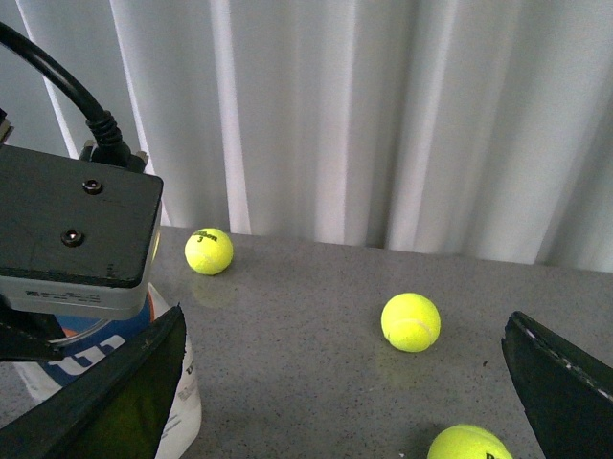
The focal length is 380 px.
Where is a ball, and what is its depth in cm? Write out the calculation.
Pixel: (409, 316)
Endpoints: (381, 322), (440, 322)
Size in the image = 440 − 381 = 59 px
Actual size ≈ 6.6 cm
Distance = focal length × actual size ÷ size in the image = 380 × 6.6 ÷ 59 = 42.5 cm
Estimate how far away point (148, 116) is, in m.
0.57
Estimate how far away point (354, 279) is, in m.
0.58
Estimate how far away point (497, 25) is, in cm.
47.0
